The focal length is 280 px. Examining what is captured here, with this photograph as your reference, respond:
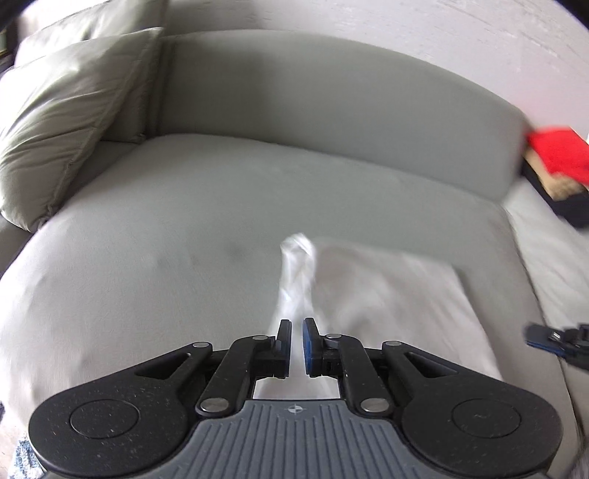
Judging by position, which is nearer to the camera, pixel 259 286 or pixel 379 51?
pixel 259 286

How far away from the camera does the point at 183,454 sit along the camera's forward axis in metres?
0.04

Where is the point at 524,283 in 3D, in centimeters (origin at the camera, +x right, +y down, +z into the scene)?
(33.3, 3.2, 29.8)

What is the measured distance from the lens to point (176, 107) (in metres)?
0.51

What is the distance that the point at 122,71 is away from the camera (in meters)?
0.36

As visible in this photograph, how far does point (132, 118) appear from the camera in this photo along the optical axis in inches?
19.74

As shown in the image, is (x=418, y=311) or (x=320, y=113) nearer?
(x=418, y=311)

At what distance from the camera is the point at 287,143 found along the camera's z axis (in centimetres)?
51.3

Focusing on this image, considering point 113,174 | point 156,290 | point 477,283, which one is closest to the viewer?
point 156,290

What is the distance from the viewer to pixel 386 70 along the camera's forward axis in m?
0.43

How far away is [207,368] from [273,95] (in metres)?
0.54

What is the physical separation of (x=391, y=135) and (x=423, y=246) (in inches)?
10.96

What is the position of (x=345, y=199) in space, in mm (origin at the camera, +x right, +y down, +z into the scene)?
(67, -85, 368)

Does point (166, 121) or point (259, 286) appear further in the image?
point (166, 121)

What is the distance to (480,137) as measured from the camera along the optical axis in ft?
1.44

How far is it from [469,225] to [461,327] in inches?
8.80

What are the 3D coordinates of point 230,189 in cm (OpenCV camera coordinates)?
(-8.9, -9.7, 35.3)

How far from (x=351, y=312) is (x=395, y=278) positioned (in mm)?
76

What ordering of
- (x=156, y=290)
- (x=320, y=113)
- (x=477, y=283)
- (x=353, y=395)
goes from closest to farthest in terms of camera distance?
(x=353, y=395)
(x=156, y=290)
(x=477, y=283)
(x=320, y=113)

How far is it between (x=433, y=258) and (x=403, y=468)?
1.014 ft

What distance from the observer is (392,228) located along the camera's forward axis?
1.101 feet

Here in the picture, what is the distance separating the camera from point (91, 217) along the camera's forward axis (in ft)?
0.94

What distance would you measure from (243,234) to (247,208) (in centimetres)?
5.0
